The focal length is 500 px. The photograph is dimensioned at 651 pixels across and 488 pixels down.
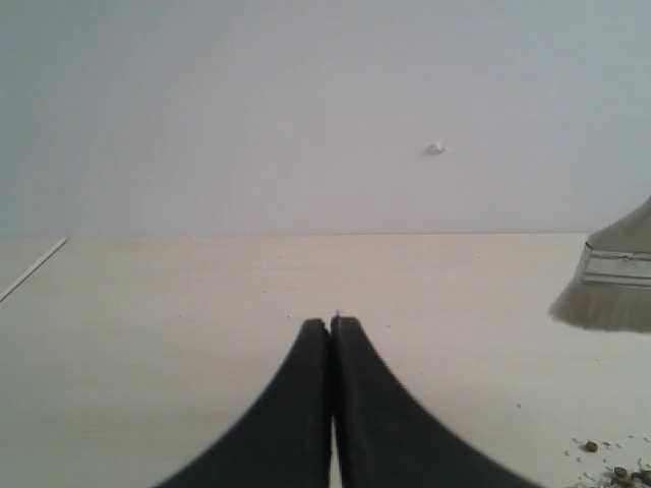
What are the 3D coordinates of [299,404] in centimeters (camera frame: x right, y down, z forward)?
(-0.4, 2.9, 8.0)

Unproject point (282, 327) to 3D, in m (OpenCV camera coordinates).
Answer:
(-0.042, 0.108, 0.506)

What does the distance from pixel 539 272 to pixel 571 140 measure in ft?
0.596

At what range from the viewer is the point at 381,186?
679 millimetres

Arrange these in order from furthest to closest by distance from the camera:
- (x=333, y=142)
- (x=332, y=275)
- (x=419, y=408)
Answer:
(x=333, y=142)
(x=332, y=275)
(x=419, y=408)

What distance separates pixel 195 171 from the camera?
671 millimetres

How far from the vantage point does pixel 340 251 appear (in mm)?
664

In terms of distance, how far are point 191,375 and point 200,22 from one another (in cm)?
39.4

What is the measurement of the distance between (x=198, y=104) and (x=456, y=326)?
0.404 m

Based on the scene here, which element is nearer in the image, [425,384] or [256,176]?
[425,384]

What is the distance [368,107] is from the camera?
0.630 metres

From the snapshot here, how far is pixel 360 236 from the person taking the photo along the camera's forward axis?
27.96 inches

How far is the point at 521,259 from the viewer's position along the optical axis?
635mm

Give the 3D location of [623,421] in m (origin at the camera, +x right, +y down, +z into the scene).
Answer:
(0.228, 0.153, 0.386)

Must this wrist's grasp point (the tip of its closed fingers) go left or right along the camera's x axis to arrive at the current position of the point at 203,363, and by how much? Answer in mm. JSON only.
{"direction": "left", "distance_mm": 111}

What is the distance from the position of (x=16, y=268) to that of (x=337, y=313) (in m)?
0.415

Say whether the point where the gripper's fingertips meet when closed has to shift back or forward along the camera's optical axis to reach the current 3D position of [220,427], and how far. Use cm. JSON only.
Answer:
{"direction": "forward", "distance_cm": 26.8}

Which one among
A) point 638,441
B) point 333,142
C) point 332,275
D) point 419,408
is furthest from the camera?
point 333,142

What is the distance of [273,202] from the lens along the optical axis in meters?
0.691

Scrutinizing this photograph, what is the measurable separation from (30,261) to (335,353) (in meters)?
0.674

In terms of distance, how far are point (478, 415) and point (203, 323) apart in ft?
0.908

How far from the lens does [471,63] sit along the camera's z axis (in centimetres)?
60.5

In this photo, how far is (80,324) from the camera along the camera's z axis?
0.520 meters

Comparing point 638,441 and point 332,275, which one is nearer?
point 638,441

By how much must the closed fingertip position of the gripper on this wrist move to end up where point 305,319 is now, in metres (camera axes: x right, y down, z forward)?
(-0.020, 0.069, 0.395)

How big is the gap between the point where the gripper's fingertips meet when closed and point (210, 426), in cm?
31.1

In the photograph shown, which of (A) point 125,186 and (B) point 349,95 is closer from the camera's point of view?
(B) point 349,95
